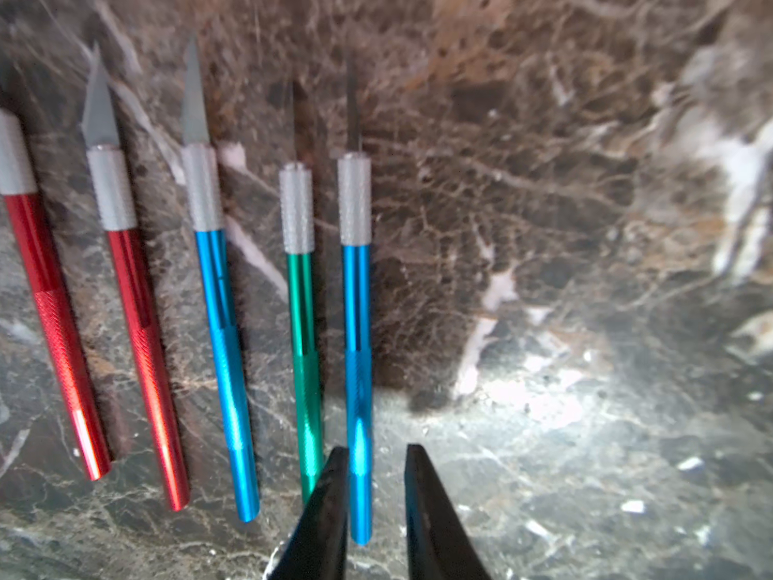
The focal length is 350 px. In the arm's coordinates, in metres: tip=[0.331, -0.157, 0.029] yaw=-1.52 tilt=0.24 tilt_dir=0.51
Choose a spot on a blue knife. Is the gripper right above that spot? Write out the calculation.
Blue knife: pixel (356, 342)
Where the gripper would land: (379, 432)
Gap right in the picture ~ -0.006 m
Gap up in the picture ~ 0.029 m
Picture right, in the arm's axes = (cos(yaw), sin(yaw)) = (cos(-1.52), sin(-1.52)) = (0.051, -0.999)
Picture up, in the arm's axes = (-sin(yaw), cos(yaw)) = (0.999, 0.051)
Move = gap right * picture right + gap up * picture up = -0.006 * (0.051, -0.999) + 0.029 * (0.999, 0.051) = (0.029, 0.007) m
New position = tip + move = (0.331, -0.157) + (0.029, 0.007) = (0.360, -0.150) m
Length of the move = sqrt(0.029**2 + 0.007**2) = 0.030 m
Lined up (within 0.02 m)? 0.030 >= 0.02, so no
